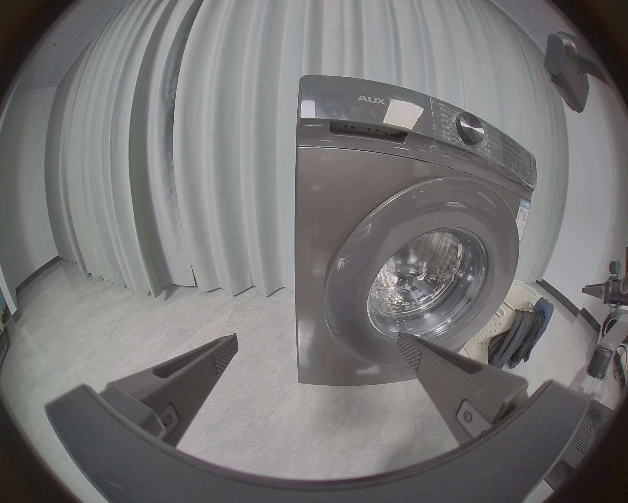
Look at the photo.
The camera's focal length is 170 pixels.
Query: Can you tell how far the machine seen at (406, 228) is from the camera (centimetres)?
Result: 25.3 cm.
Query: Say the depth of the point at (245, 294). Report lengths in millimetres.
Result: 986 mm.
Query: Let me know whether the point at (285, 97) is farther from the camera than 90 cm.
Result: No.
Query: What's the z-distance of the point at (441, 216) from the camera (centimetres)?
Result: 23.9 cm.
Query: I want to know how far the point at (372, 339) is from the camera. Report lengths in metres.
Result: 0.354 m.
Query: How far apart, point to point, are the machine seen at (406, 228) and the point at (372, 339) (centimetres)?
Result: 25.9 cm.
